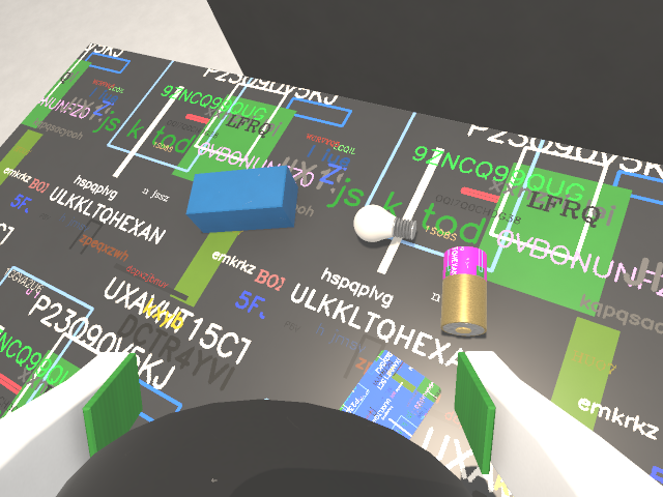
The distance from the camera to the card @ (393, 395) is 36.2 centimetres.
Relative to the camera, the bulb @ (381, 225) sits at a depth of 40.1 centimetres.
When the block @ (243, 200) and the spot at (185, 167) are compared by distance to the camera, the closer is the block @ (243, 200).
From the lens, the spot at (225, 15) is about 85.2 centimetres away.
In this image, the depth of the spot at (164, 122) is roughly 55.9 centimetres.
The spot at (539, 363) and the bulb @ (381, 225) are 15.8 centimetres apart.
